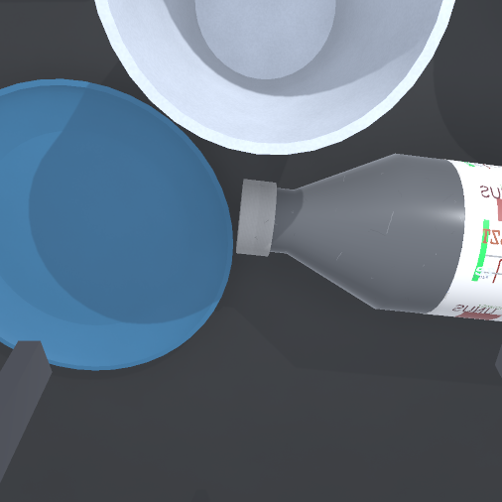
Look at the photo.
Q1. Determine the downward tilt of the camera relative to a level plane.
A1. 69°

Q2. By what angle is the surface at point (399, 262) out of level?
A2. 25°

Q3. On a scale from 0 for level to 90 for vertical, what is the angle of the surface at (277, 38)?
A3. 0°

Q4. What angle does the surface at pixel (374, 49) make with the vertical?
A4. 9°

